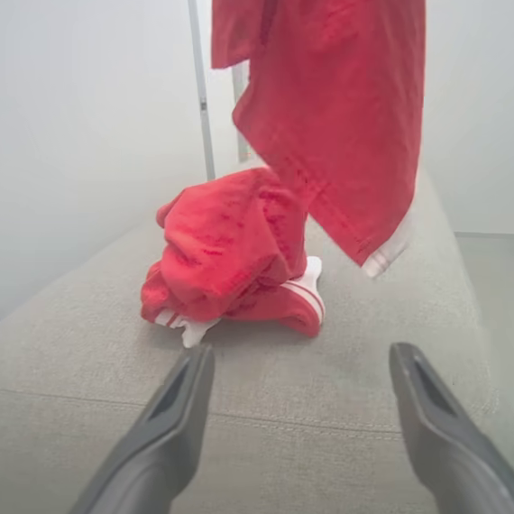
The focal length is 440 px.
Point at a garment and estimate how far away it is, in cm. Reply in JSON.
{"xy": [326, 38], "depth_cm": 23.3}
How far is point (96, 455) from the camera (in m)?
0.367
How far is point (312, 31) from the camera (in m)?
0.234
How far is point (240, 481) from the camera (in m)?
0.351
